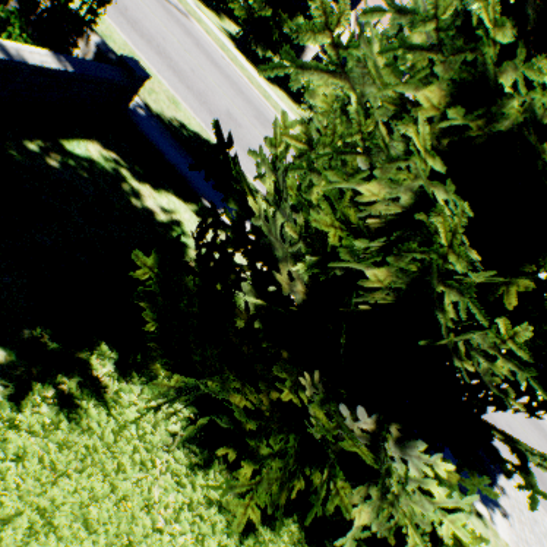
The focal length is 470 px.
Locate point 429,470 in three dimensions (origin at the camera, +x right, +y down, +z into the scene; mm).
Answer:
(1291, 1661, 3913)

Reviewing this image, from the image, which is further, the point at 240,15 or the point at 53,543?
the point at 240,15

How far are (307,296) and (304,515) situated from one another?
2.53m

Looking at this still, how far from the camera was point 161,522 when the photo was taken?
3816mm

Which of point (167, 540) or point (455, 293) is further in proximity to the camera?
point (167, 540)

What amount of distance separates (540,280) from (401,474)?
1932 millimetres

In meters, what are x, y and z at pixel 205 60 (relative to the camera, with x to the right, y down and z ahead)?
(-2.47, -7.41, 16.98)

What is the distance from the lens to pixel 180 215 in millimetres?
7854

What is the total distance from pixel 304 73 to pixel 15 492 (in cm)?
368

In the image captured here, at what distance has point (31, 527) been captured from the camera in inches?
119

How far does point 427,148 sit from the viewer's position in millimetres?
2790

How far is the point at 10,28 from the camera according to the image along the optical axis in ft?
22.0

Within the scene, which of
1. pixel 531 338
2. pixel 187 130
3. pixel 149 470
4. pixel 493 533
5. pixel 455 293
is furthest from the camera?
pixel 187 130

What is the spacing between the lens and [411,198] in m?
3.57

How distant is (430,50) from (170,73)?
10949 mm

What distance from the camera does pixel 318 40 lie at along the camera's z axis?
3437 mm

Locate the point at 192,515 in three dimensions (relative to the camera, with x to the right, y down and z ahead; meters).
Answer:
(-0.75, 2.21, 4.05)

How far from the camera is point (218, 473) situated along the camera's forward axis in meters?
4.64

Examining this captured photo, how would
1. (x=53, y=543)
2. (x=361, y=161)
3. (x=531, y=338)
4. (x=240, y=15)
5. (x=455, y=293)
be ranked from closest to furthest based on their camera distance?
(x=455, y=293) < (x=53, y=543) < (x=531, y=338) < (x=361, y=161) < (x=240, y=15)

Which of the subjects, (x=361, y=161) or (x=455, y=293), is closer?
(x=455, y=293)

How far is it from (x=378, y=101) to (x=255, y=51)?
22.4 meters

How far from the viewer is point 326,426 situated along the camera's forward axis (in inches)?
154

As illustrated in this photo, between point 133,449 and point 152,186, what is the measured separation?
4.89 metres
